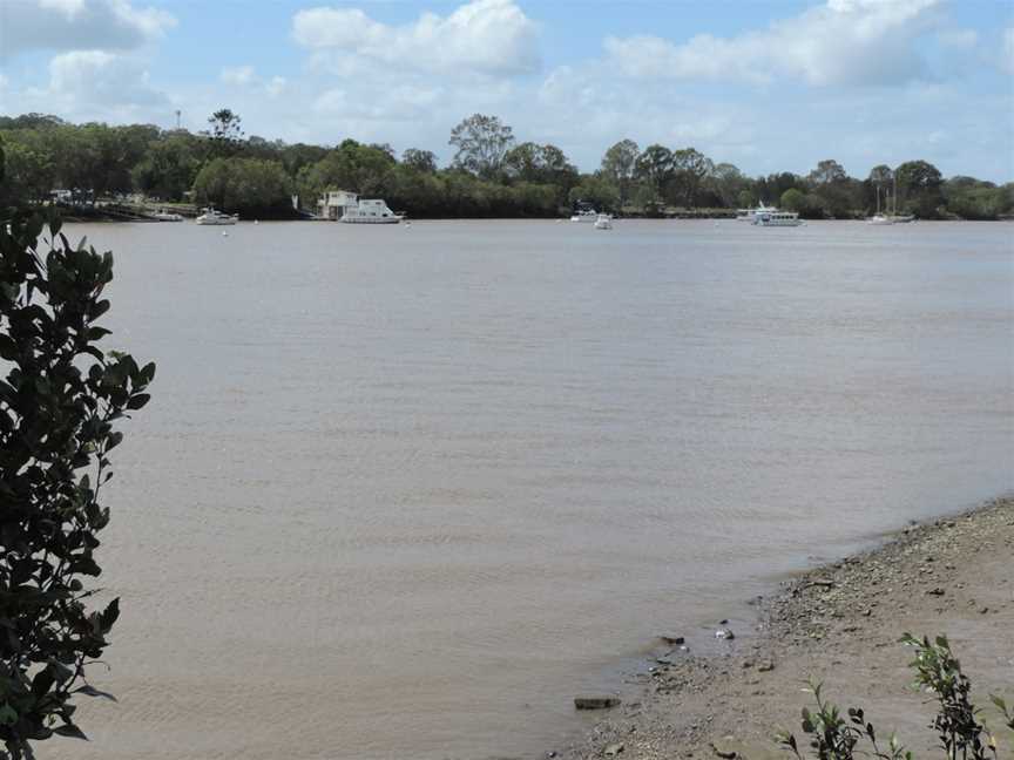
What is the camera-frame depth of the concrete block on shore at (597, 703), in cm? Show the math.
Opposite edges: (573, 703), (620, 703)
True size across the line of sight: about 33.1 cm
Size in the image = 620 - 573 = 47 px
Focal length: about 1180 px
Distance = focal length * true size / size in the image = 1180 * 33.1 / 47 = 831.0 cm
